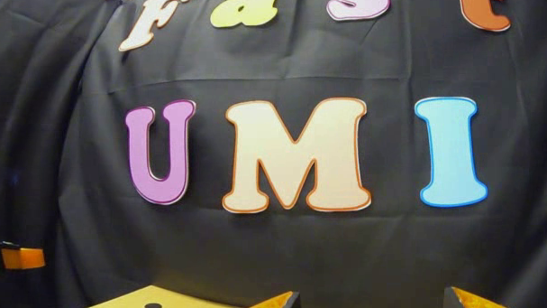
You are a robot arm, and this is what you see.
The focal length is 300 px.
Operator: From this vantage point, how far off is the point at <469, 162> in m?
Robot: Roughly 0.560 m.
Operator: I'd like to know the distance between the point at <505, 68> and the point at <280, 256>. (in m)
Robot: Looks like 0.816 m.
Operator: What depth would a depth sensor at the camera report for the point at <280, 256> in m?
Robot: Estimated at 0.663 m.
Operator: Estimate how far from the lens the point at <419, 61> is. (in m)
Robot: The point at <419, 61> sits about 0.636 m away.
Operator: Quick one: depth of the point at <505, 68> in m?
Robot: About 0.557 m from the camera.
